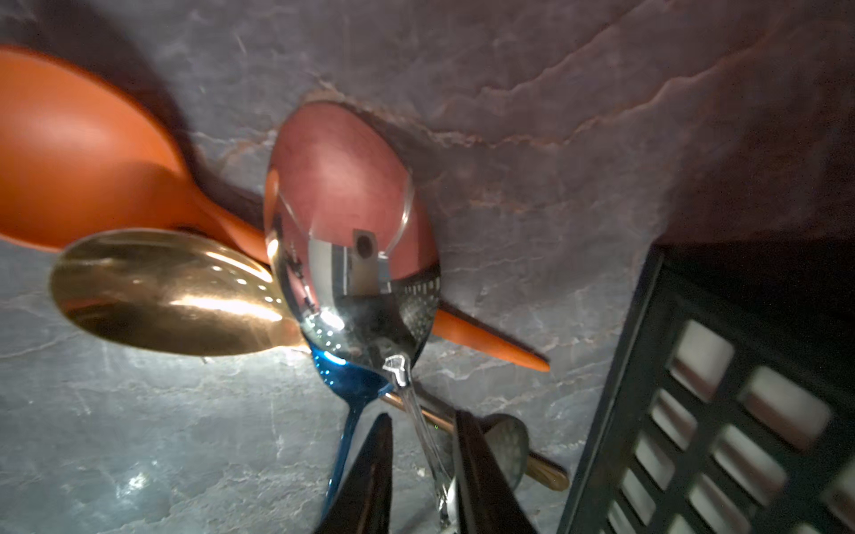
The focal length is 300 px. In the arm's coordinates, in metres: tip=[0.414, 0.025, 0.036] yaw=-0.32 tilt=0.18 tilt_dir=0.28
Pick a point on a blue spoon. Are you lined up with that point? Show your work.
Blue spoon: at (347, 374)
Where the gripper would land: (415, 376)
Gap right in the picture ~ -0.023 m
Gap up in the picture ~ 0.016 m
Picture right, in the arm's axes = (cos(yaw), sin(yaw)) = (cos(-0.32), sin(-0.32)) = (0.949, -0.315)
Picture up, in the arm's axes = (-sin(yaw), cos(yaw)) = (0.315, 0.949)
Move = gap right * picture right + gap up * picture up = -0.023 * (0.949, -0.315) + 0.016 * (0.315, 0.949) = (-0.017, 0.022) m
Goal = tip + move = (0.414, 0.025) + (-0.017, 0.022) = (0.397, 0.047) m
Distance to move = sqrt((-0.017)**2 + 0.022**2) = 0.028 m
Lined up (within 0.02 m)? 0.028 >= 0.02, so no
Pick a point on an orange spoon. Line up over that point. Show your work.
Orange spoon: at (83, 152)
Where the gripper would land: (415, 376)
Gap right in the picture ~ -0.082 m
Gap up in the picture ~ 0.078 m
Picture right, in the arm's axes = (cos(yaw), sin(yaw)) = (cos(-0.32), sin(-0.32)) = (0.949, -0.315)
Picture up, in the arm's axes = (-sin(yaw), cos(yaw)) = (0.315, 0.949)
Move = gap right * picture right + gap up * picture up = -0.082 * (0.949, -0.315) + 0.078 * (0.315, 0.949) = (-0.053, 0.100) m
Goal = tip + move = (0.414, 0.025) + (-0.053, 0.100) = (0.361, 0.125) m
Distance to move = sqrt((-0.053)**2 + 0.100**2) = 0.113 m
Lined up before moving (within 0.02 m)? 0.113 >= 0.02, so no
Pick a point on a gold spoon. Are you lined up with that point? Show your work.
Gold spoon: at (162, 291)
Where the gripper would land: (415, 376)
Gap right in the picture ~ -0.070 m
Gap up in the picture ~ 0.045 m
Picture right, in the arm's axes = (cos(yaw), sin(yaw)) = (cos(-0.32), sin(-0.32)) = (0.949, -0.315)
Picture up, in the arm's axes = (-sin(yaw), cos(yaw)) = (0.315, 0.949)
Move = gap right * picture right + gap up * picture up = -0.070 * (0.949, -0.315) + 0.045 * (0.315, 0.949) = (-0.052, 0.065) m
Goal = tip + move = (0.414, 0.025) + (-0.052, 0.065) = (0.362, 0.090) m
Distance to move = sqrt((-0.052)**2 + 0.065**2) = 0.083 m
Lined up (within 0.02 m)? 0.083 >= 0.02, so no
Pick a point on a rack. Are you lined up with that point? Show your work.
Rack: at (717, 393)
Where the gripper would land: (415, 376)
Gap right in the picture ~ 0.088 m
Gap up in the picture ~ 0.014 m (measured in the arm's xy plane; from this camera angle, the point appears below the landing spot)
Picture right, in the arm's axes = (cos(yaw), sin(yaw)) = (cos(-0.32), sin(-0.32)) = (0.949, -0.315)
Picture up, in the arm's axes = (-sin(yaw), cos(yaw)) = (0.315, 0.949)
Move = gap right * picture right + gap up * picture up = 0.088 * (0.949, -0.315) + 0.014 * (0.315, 0.949) = (0.088, -0.014) m
Goal = tip + move = (0.414, 0.025) + (0.088, -0.014) = (0.502, 0.011) m
Distance to move = sqrt(0.088**2 + (-0.014)**2) = 0.089 m
Lined up (within 0.02 m)? 0.089 >= 0.02, so no
